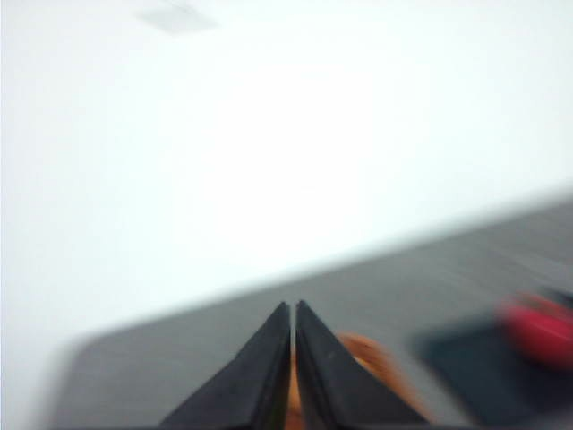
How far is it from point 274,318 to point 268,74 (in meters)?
0.692

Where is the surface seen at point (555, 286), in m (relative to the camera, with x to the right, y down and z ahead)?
(0.424, 0.115, 0.661)

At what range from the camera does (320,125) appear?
77.9 centimetres

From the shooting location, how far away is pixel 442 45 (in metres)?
0.811

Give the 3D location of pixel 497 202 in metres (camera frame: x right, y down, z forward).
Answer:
(0.467, -0.031, 0.936)

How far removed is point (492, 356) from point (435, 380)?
8.6cm

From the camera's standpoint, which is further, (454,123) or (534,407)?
(454,123)

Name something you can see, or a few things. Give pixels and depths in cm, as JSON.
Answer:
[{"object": "dark tray", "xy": [474, 377], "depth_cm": 51.3}, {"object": "tomato", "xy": [539, 329], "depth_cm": 52.0}]

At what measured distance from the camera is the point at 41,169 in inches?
26.73

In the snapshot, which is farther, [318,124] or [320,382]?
[318,124]

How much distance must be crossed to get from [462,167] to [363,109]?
0.268 metres

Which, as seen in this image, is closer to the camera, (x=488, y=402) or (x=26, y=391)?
(x=488, y=402)

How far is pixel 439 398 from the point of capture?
496 mm

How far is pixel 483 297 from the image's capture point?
66.5 cm

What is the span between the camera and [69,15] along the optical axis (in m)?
0.653

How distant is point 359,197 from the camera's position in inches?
32.90

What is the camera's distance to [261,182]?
0.776 m

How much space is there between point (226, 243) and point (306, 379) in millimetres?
700
